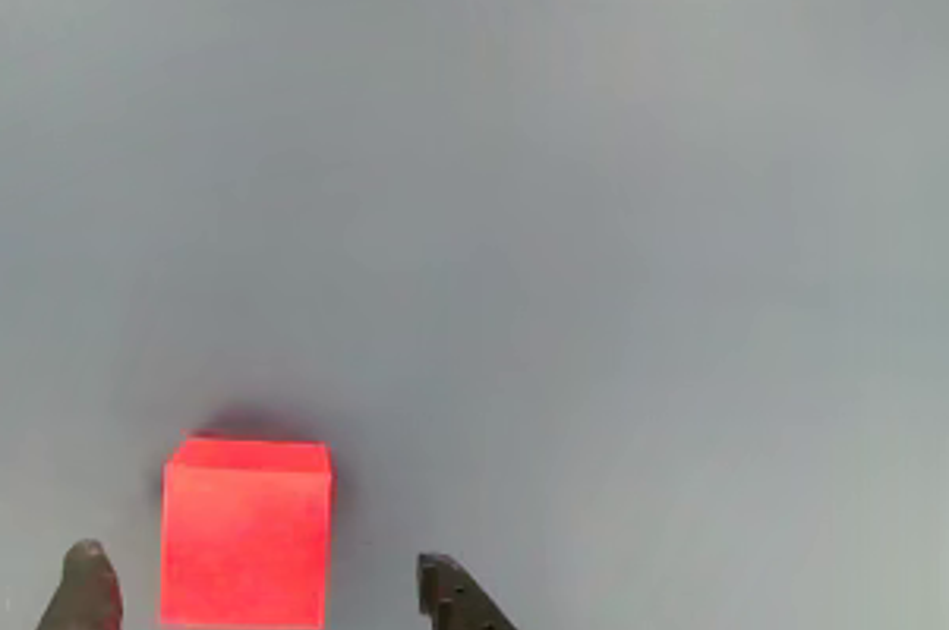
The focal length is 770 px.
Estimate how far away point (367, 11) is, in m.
0.167
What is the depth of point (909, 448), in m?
0.186
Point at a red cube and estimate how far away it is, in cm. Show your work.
Location: (247, 537)
Edge pixels: (163, 530), (330, 539)
Apparent span = √((330 - 163)² + (539 - 530)²) = 167 px
Real span ≈ 3.1 cm
Distance from the camera = focal length · real span / apparent span = 770 · 3.1 / 167 = 14.3 cm
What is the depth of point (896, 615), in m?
0.188
